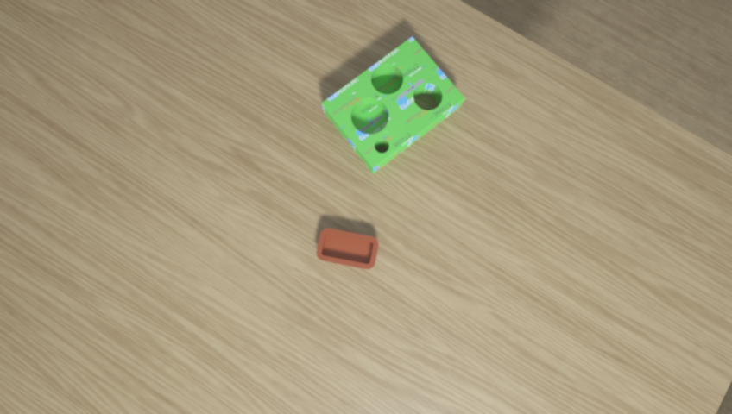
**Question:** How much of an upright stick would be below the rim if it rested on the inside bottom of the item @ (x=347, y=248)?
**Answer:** 0.8 cm

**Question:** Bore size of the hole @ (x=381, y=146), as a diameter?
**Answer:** 1.9 cm

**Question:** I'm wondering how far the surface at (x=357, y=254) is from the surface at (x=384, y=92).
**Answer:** 23.0 cm

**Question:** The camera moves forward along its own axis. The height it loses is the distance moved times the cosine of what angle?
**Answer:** 7 deg

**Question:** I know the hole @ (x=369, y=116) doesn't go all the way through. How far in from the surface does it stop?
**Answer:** 1.9 cm

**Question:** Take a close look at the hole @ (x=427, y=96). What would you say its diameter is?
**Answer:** 3.9 cm

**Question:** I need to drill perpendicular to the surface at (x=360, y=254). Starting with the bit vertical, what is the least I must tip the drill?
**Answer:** 0 deg

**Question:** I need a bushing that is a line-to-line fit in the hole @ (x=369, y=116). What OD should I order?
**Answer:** 5.0 cm

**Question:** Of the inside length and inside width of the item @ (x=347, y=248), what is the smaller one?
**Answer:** 2.9 cm

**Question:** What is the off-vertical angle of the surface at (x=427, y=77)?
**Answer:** 90 deg

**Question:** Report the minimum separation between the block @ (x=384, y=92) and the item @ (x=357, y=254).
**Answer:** 8.6 cm

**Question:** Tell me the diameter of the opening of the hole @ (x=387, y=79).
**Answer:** 4.3 cm

